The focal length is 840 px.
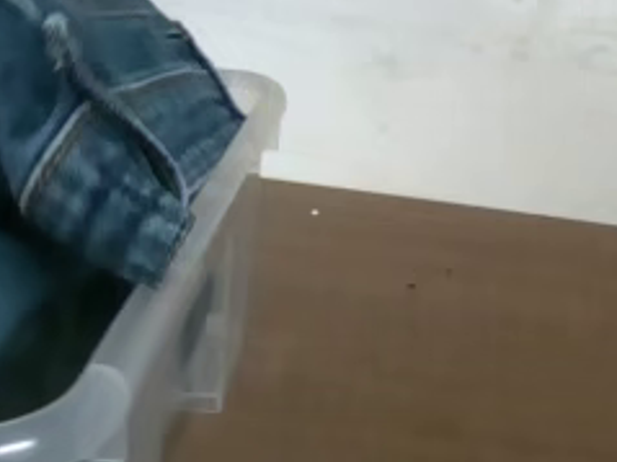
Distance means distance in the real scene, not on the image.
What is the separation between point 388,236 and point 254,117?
0.245 meters

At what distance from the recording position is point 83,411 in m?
0.182

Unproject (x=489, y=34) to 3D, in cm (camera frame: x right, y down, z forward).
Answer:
(12.6, -13.4, 57.2)

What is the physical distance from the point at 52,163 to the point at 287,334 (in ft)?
0.875

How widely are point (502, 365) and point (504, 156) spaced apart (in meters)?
0.212

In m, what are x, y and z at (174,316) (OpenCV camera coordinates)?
(-0.034, 0.022, 0.221)

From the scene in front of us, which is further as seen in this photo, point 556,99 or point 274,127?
point 556,99

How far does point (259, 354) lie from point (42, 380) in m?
0.189

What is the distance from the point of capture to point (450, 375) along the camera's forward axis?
0.429 m

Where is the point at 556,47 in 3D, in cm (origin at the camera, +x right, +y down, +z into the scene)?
(17.1, -12.5, 56.4)

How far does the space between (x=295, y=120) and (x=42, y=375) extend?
0.398 meters

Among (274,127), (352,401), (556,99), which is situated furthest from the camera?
(556,99)

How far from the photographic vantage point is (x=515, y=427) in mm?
392

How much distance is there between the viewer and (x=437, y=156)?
2.026 ft

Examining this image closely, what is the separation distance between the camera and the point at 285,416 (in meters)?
0.395

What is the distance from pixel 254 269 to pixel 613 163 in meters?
0.270

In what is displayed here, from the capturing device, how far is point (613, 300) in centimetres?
50.4

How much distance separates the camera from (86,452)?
0.580 feet

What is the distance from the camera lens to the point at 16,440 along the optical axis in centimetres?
17.2

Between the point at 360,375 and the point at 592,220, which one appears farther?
the point at 592,220

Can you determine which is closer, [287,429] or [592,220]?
[287,429]

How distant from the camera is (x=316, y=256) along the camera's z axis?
0.543 metres

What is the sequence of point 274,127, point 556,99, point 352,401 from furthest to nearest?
point 556,99, point 352,401, point 274,127
